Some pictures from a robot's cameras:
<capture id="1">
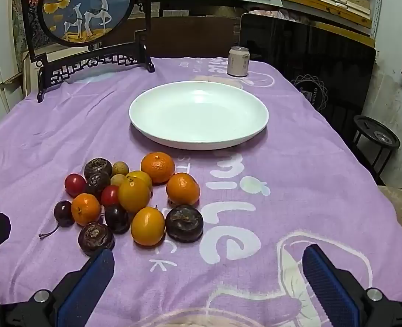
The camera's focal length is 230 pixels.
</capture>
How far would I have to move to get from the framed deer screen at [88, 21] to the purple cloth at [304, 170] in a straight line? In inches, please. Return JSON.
{"result_in": 28.1}
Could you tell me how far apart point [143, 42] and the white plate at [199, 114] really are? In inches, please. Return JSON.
{"result_in": 16.9}
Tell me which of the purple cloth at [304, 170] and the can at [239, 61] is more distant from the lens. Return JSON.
{"result": "can"}
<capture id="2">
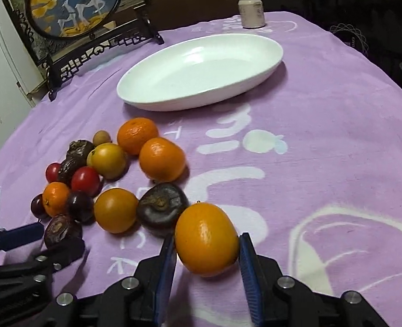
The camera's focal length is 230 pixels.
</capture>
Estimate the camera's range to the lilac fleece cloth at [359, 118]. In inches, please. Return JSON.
{"result_in": 7.5}
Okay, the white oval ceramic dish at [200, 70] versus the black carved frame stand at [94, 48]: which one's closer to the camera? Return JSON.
{"result": "white oval ceramic dish"}
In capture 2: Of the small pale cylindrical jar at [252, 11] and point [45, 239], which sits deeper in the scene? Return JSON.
{"result": "small pale cylindrical jar at [252, 11]"}
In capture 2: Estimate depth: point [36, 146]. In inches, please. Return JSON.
{"result_in": 13.8}
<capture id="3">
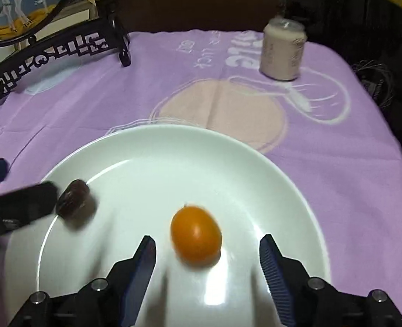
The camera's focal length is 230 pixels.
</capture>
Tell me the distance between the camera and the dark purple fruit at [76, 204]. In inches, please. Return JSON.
{"result_in": 6.6}
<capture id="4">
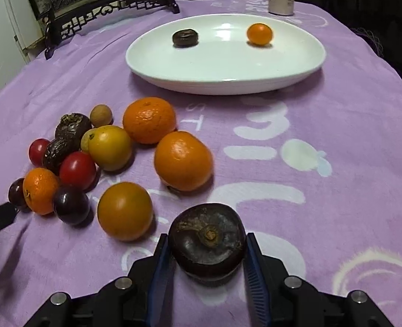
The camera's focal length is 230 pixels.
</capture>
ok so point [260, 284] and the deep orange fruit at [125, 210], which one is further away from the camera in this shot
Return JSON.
{"result": "deep orange fruit at [125, 210]"}
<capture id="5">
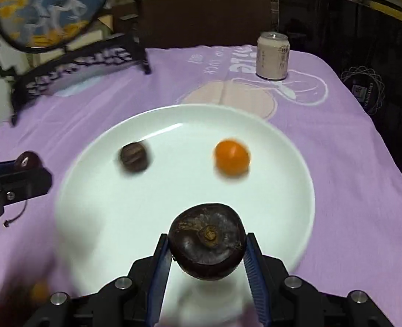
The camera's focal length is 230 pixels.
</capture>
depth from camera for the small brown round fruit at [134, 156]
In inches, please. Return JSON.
{"result_in": 9.8}
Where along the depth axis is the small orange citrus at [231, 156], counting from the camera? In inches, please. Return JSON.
{"result_in": 8.8}
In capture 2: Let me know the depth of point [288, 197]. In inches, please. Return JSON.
{"result_in": 6.1}
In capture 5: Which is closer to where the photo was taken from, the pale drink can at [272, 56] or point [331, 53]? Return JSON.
{"result": "pale drink can at [272, 56]"}
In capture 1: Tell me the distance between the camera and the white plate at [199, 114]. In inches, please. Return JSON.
{"result_in": 17.3}
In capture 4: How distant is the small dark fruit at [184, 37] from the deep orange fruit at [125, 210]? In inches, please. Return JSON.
{"result_in": 10.9}
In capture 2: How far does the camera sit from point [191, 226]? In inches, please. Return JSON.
{"result_in": 4.3}
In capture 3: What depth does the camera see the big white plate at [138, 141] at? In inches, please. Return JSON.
{"result_in": 8.2}
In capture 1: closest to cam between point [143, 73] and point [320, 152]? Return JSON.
{"result": "point [320, 152]"}
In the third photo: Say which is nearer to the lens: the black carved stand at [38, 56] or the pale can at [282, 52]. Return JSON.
{"result": "pale can"}
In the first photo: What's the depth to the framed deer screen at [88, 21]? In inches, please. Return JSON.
{"result_in": 21.2}
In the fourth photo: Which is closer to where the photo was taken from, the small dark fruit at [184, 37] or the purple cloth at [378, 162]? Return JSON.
{"result": "purple cloth"}
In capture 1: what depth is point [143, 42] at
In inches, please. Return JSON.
{"result_in": 26.2}
